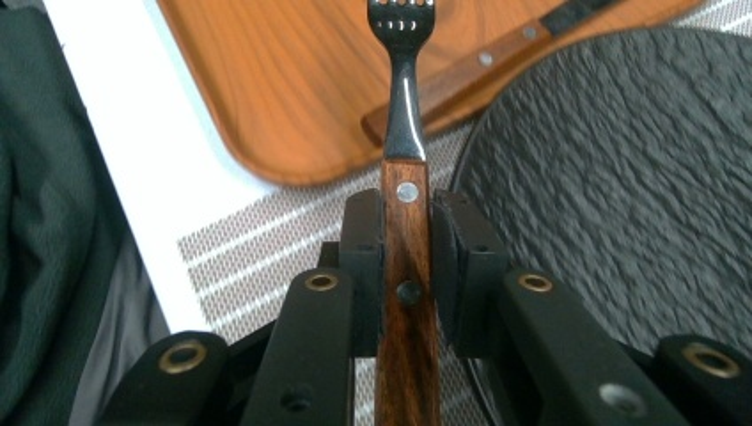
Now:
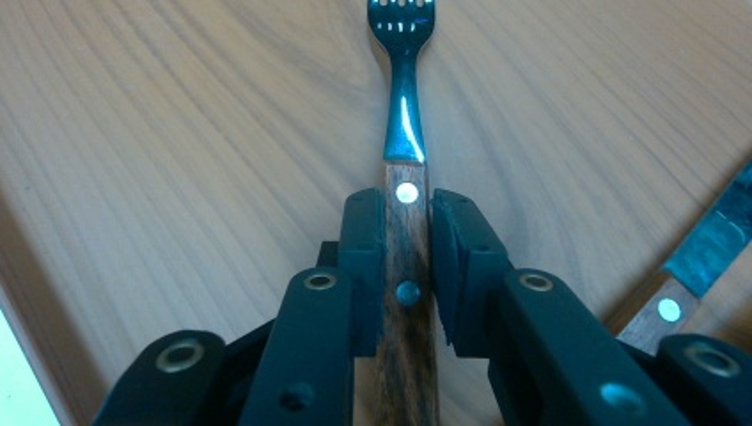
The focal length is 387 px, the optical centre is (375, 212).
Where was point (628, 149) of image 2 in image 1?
out of view
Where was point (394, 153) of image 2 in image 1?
moved
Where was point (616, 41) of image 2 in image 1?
out of view
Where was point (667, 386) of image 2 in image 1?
on the gripper
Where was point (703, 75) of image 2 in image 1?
out of view
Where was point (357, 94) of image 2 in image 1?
out of view
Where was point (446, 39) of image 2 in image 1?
out of view
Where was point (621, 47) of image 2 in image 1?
out of view
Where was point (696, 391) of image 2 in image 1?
on the gripper
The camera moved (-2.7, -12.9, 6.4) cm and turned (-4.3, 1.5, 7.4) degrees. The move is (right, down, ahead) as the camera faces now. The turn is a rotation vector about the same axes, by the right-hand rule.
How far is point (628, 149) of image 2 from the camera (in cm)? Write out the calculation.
In image 1: out of view, so can't triangulate
Depth ≈ 12.6 cm
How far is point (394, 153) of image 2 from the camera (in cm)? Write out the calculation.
In image 1: it moved, so can't triangulate
Depth ≈ 10.0 cm
